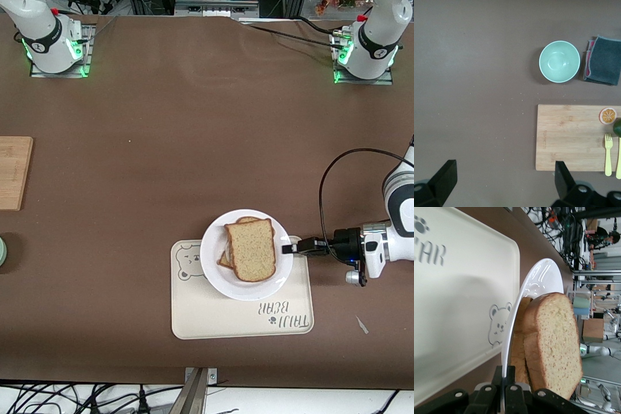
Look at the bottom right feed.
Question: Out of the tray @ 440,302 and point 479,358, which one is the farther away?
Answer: The farther one is point 479,358.

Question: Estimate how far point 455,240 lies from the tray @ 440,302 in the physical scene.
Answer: roughly 10.0 cm

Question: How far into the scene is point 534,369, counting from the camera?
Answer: I'd estimate 16.5 cm.

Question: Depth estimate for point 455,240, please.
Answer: That's 26.1 cm.

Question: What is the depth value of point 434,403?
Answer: Estimated at 9.9 cm.

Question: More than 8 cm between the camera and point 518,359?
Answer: yes

